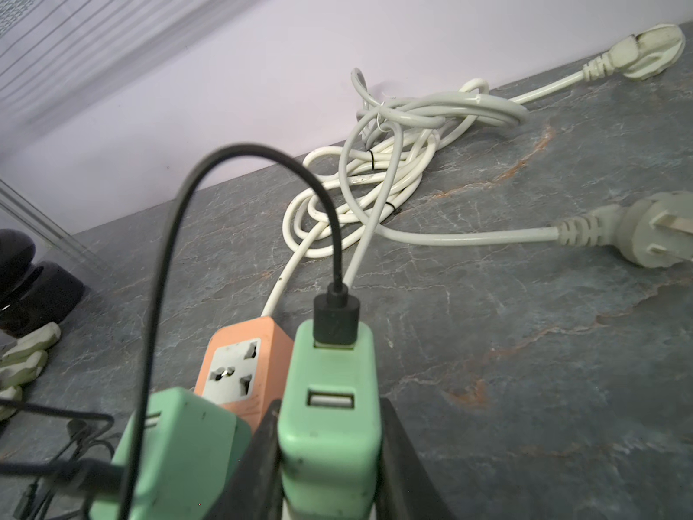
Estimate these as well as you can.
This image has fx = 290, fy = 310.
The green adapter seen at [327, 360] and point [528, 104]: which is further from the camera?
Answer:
point [528, 104]
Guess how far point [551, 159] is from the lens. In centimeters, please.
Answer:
23.0 cm
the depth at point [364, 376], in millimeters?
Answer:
82 mm
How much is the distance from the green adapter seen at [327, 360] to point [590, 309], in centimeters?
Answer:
14.4 cm
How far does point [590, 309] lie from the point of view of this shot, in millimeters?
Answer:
155 mm
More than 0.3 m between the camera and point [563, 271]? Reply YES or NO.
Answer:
NO
